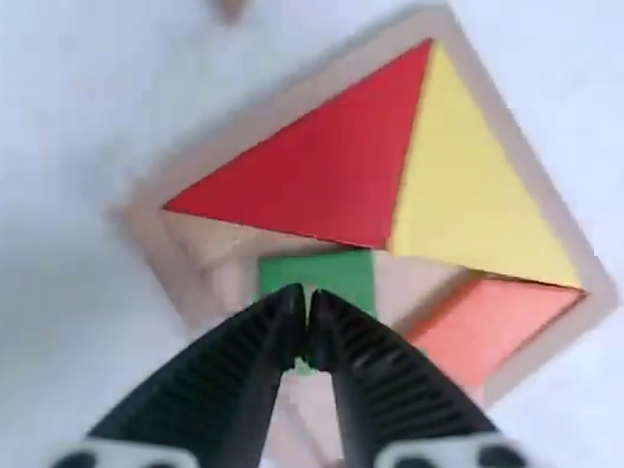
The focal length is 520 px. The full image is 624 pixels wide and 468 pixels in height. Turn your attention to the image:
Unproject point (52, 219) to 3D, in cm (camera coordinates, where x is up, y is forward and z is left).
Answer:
(0.4, 15.8, 7.7)

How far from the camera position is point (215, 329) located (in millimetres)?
108

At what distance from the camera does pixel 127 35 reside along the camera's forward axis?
16.0 cm

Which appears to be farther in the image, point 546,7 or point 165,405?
point 546,7

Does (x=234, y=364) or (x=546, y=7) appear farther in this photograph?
(x=546, y=7)

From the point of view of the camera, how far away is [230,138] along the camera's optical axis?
6.16 inches

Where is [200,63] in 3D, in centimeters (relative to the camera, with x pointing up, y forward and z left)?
(5.3, 16.3, 3.5)

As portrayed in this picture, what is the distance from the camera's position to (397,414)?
0.09 meters

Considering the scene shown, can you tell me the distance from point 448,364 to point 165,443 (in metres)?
0.11

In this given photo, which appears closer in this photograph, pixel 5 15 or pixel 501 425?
pixel 5 15

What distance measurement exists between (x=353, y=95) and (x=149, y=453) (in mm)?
118

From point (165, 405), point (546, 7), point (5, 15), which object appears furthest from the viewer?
point (546, 7)

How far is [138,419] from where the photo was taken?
85mm

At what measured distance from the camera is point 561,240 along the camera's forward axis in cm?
17.0

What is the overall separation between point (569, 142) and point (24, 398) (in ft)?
0.64

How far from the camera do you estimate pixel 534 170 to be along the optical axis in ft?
0.55

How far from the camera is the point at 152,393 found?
9.0 centimetres

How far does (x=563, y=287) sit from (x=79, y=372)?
6.11 inches

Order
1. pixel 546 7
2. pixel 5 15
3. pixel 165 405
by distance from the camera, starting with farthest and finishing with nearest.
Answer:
pixel 546 7
pixel 5 15
pixel 165 405

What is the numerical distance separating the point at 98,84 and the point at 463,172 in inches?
4.56

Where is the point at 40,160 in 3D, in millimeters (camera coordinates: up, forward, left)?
(22, 157, 80)

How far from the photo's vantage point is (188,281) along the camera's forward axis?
0.16 meters

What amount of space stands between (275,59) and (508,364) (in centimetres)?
12.5
